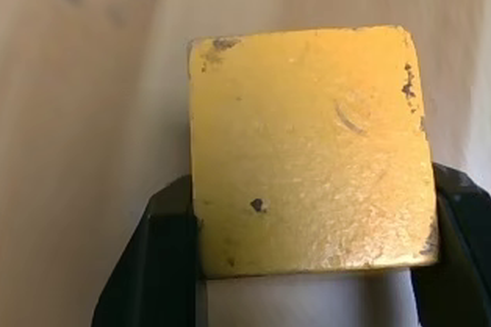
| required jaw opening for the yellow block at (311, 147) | 0.043 metres |
